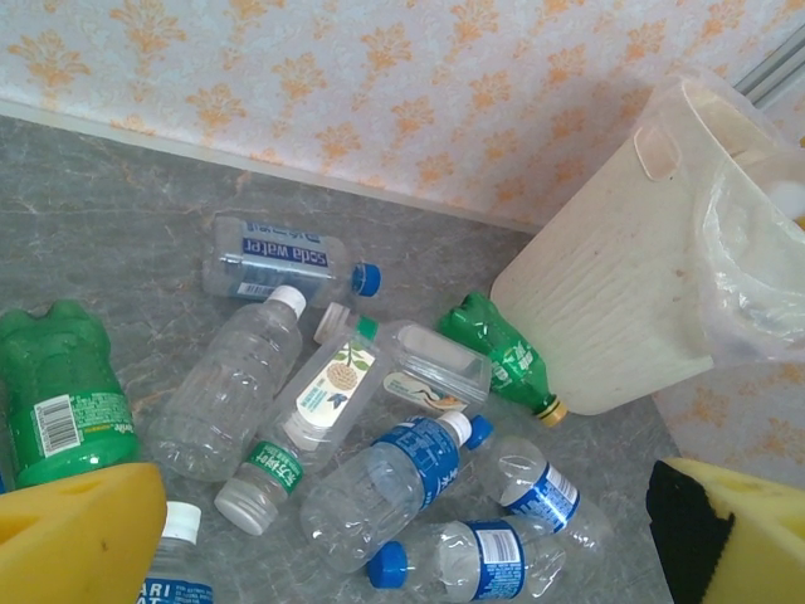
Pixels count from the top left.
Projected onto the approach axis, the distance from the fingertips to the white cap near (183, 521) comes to 13cm.
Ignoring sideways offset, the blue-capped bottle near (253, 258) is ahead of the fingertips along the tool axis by 31cm.
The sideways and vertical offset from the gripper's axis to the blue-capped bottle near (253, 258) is 12cm to the left and 7cm down.
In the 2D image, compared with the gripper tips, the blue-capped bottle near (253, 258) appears higher.
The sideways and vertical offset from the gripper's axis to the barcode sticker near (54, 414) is 19cm to the left and 10cm down.
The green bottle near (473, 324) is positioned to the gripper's right.
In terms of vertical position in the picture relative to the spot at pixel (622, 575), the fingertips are further up.
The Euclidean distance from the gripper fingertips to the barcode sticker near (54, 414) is 26cm.
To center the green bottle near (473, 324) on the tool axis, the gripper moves 7cm to the right and 17cm down.
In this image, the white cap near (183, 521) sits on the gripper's left.
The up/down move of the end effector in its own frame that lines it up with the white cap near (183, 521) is 17cm down.
